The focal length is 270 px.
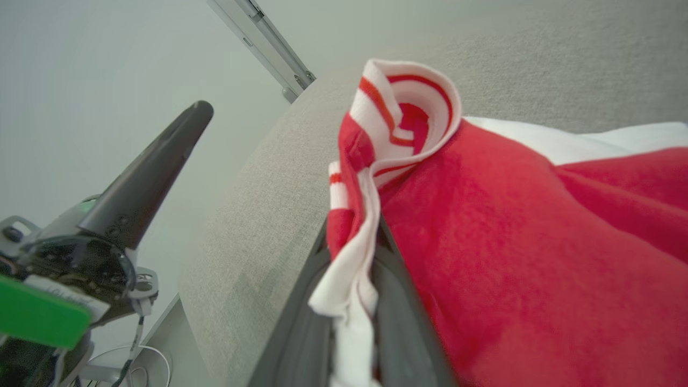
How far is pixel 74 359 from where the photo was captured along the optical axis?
130 millimetres

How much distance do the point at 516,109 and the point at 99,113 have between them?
2.958 ft

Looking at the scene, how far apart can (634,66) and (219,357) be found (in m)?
0.386

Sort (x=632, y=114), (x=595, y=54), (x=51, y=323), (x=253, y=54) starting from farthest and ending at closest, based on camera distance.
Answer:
(x=253, y=54) → (x=595, y=54) → (x=632, y=114) → (x=51, y=323)

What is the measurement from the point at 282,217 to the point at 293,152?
111 millimetres

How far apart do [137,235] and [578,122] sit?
25.2cm

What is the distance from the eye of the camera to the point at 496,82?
0.220m

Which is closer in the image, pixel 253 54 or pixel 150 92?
pixel 150 92

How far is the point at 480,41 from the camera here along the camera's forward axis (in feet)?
0.924

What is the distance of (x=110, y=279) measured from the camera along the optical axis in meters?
0.118

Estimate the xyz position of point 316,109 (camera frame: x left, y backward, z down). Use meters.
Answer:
(0.041, -0.408, -0.128)

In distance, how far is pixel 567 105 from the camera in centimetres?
16.9

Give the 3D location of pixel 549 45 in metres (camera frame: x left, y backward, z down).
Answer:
(-0.176, -0.218, -0.125)

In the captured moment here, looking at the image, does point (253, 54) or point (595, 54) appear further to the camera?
point (253, 54)

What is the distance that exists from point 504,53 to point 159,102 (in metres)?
0.877

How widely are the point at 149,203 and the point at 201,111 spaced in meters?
0.054

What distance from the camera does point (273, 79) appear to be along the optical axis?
106.6cm

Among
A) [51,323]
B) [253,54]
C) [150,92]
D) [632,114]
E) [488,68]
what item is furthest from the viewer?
[253,54]

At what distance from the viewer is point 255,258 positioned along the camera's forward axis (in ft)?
0.885

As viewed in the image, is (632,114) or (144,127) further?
(144,127)

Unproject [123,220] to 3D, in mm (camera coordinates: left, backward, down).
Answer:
(100, -118, 13)

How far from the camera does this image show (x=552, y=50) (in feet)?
0.692

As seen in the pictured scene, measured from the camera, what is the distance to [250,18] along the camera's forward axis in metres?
0.949
